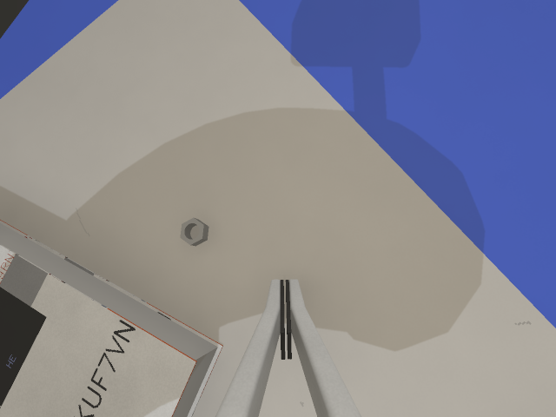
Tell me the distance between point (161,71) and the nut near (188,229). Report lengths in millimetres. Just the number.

107

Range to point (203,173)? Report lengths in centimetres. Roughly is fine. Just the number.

18

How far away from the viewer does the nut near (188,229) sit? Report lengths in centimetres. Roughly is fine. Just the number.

17

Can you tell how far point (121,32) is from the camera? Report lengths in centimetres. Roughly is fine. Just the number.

21

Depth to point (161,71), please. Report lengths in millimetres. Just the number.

201

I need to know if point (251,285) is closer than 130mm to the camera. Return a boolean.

false

